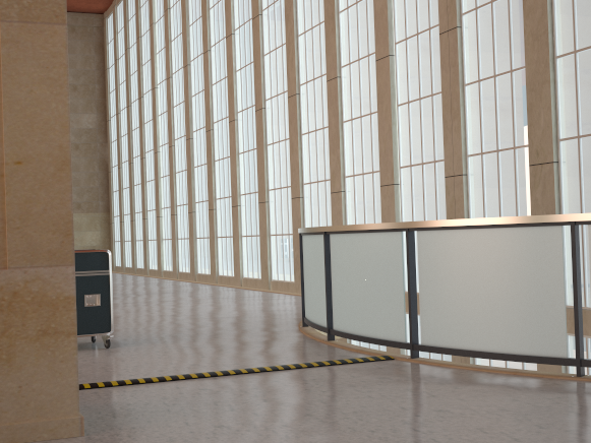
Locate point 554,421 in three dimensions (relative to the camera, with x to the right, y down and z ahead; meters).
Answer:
(2.19, 1.68, 7.58)

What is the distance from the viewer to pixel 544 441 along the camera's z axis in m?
6.87

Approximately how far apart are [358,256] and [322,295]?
5.39 ft

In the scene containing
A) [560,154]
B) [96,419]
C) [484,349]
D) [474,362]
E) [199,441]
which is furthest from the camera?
[474,362]

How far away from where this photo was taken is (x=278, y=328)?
16025 millimetres

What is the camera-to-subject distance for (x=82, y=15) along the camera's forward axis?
60981 millimetres

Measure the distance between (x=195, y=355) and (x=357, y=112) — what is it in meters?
15.1

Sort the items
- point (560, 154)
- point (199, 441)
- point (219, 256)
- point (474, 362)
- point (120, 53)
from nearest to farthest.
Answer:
point (199, 441), point (560, 154), point (474, 362), point (219, 256), point (120, 53)

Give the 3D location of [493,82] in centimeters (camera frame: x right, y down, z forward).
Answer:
(446, -312, 2022)

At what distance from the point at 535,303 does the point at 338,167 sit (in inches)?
701

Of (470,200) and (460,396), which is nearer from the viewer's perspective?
(460,396)

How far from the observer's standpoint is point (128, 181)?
2219 inches

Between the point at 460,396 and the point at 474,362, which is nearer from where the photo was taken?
the point at 460,396

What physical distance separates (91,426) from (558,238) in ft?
17.3

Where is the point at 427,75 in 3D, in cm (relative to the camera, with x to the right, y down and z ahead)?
(335, -370, 2283)

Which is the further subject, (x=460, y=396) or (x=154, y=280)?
(x=154, y=280)

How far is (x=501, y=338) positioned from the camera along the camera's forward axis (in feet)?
33.8

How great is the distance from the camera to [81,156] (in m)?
61.0

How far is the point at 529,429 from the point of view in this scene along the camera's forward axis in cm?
730

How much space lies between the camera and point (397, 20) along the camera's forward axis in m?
24.2

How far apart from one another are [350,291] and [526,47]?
859cm

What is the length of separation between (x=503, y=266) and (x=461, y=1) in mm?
12500

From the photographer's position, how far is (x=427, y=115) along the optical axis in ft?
75.1
